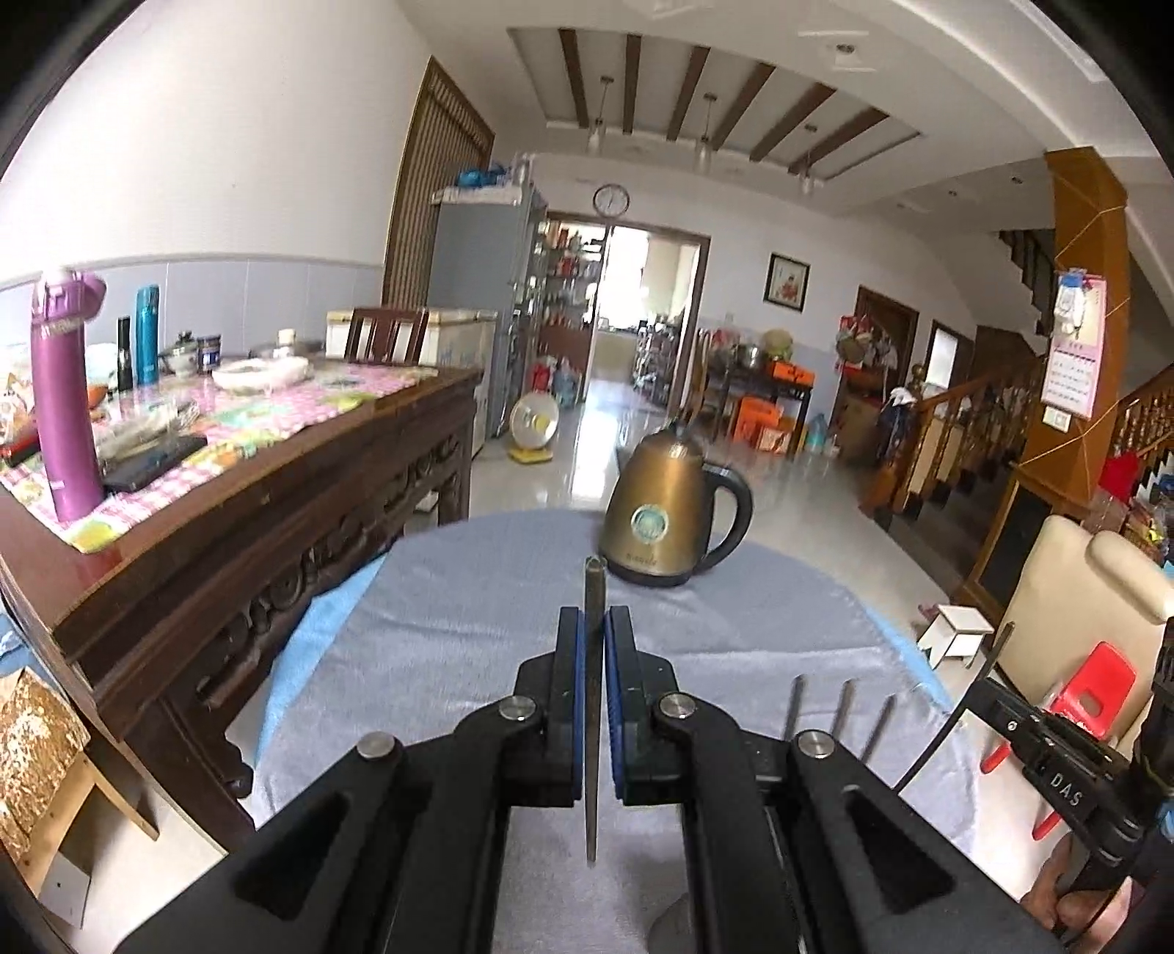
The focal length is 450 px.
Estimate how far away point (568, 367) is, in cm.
459.5
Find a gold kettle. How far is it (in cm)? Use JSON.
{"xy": [654, 541], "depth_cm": 63.7}
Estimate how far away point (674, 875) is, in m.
0.267
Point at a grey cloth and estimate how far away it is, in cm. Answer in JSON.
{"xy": [462, 601], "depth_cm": 56.0}
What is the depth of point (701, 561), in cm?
68.8
